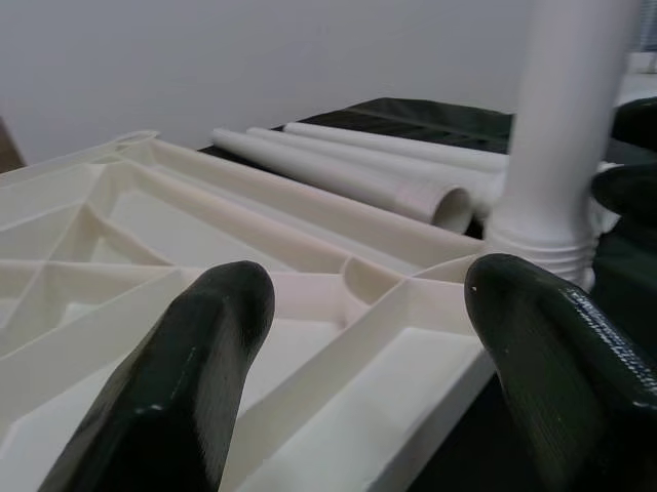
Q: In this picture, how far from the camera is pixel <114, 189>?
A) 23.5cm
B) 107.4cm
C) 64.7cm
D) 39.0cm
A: D) 39.0cm
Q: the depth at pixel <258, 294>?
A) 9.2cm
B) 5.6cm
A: A) 9.2cm
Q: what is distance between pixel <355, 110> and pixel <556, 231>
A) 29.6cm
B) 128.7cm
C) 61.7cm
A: C) 61.7cm
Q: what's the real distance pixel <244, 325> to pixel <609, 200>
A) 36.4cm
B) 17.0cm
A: B) 17.0cm
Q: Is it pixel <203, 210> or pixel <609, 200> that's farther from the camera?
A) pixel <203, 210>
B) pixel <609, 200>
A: A) pixel <203, 210>
